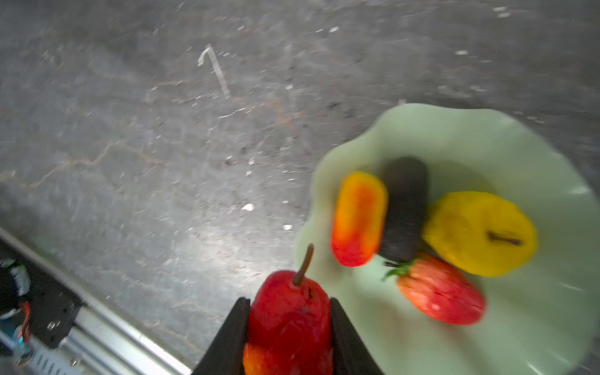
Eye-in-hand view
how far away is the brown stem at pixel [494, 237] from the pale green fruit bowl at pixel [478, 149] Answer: 71 millimetres.
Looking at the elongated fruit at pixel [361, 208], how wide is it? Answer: 42 millimetres.
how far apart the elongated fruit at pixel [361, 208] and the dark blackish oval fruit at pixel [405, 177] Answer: 55 millimetres.
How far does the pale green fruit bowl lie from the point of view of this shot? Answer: 183 millimetres.
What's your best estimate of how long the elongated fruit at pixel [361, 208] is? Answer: 77 millimetres.
